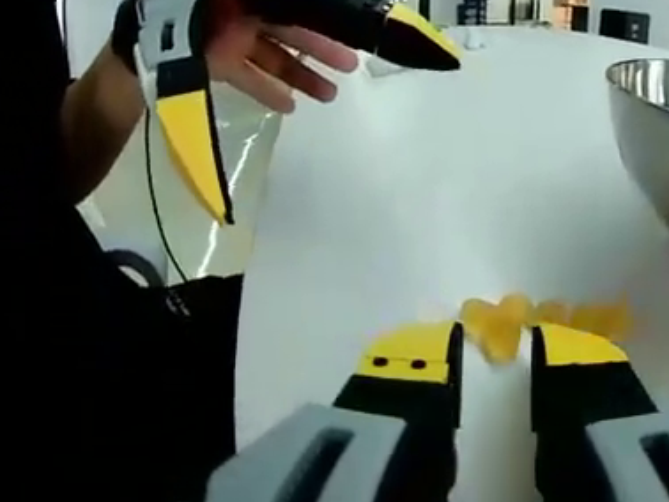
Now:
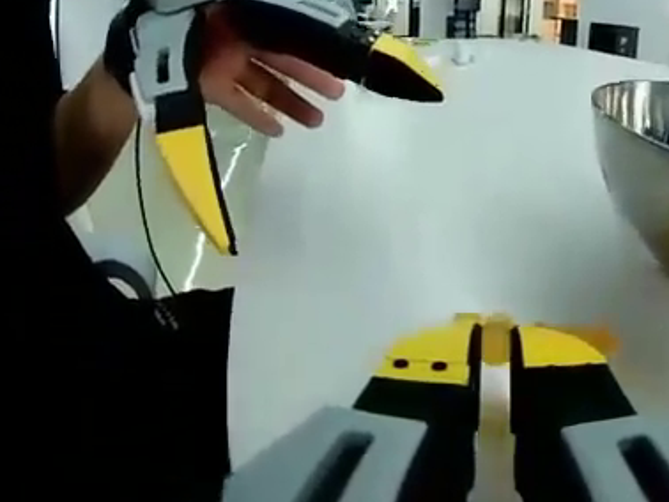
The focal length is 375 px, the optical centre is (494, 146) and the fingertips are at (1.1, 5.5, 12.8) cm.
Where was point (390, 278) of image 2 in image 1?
[404, 262]
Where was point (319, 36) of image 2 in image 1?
[331, 6]
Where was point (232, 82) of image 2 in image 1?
[242, 58]
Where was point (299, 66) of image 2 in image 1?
[311, 38]
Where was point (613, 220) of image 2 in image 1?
[631, 199]
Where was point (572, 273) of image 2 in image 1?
[590, 254]
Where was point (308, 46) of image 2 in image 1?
[320, 17]
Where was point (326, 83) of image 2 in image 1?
[339, 57]
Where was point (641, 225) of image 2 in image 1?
[658, 198]
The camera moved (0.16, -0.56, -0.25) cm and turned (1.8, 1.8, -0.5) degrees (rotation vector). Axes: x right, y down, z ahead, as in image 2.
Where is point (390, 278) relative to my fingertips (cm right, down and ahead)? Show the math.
Same point in image 1: (404, 262)
Lens distortion: small
Corrected for the turn = (404, 262) rotated by (-1.8, -1.8, 0.5) degrees = (389, 275)
Shift in y = 275 - 278 = -3 px, too small to triangulate
Estimated depth ≈ 17.7 cm
Right of the camera ≈ -5.3 cm
Down from the camera ≈ 6.7 cm
Offset = (right, down, depth) - fingertips = (-5.3, 6.7, 17.7) - (1.1, 5.5, 12.8) = (-6.4, 1.2, 4.9) cm
Between the fingers? no
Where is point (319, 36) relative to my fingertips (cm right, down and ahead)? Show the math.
Same point in image 1: (331, 6)
Lens distortion: too large to triangulate
Estimated depth ≈ 18.3 cm
Right of the camera ≈ -9.6 cm
Down from the camera ≈ -6.1 cm
Offset = (right, down, depth) - fingertips = (-9.6, -6.1, 18.3) - (1.1, 5.5, 12.8) = (-10.7, -11.6, 5.5) cm
Between the fingers? no
